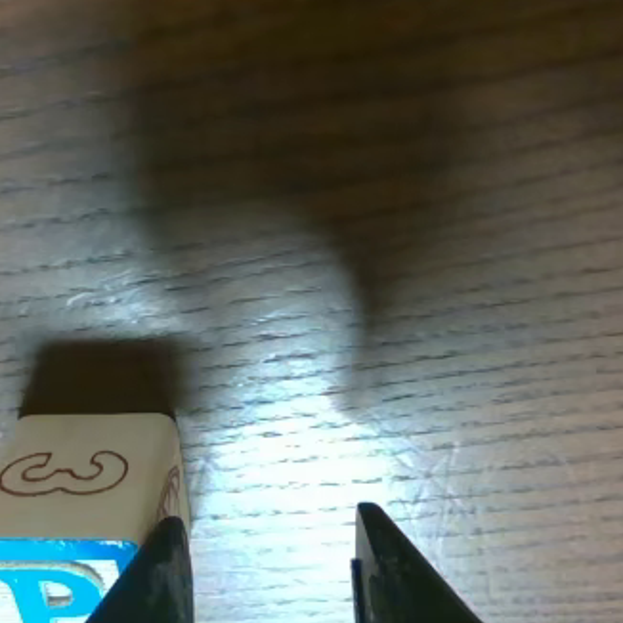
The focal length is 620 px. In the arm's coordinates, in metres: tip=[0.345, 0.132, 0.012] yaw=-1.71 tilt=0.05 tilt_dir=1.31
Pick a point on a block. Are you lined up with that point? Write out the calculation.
Block: at (71, 497)
Going straight down, the gripper lands at: (260, 470)
Offset right in the picture ≈ -0.028 m
Offset up in the picture ≈ 0.009 m (as if seen from straight overhead; perspective puts the point's pixel below the landing spot)
Picture right, in the arm's axes = (cos(yaw), sin(yaw)) = (cos(-1.71), sin(-1.71)) = (-0.139, -0.990)
Picture up, in the arm's axes = (-sin(yaw), cos(yaw)) = (0.990, -0.139)
Move = offset right · picture right + offset up · picture up = -0.028 · (-0.139, -0.990) + 0.009 · (0.990, -0.139) = (0.013, 0.026) m
Target = tip + move = (0.345, 0.132) + (0.013, 0.026) = (0.358, 0.158) m
Length of the move = √(0.013² + 0.026²) = 0.029 m
Lined up (within 0.02 m)? 0.029 ≥ 0.02, so no
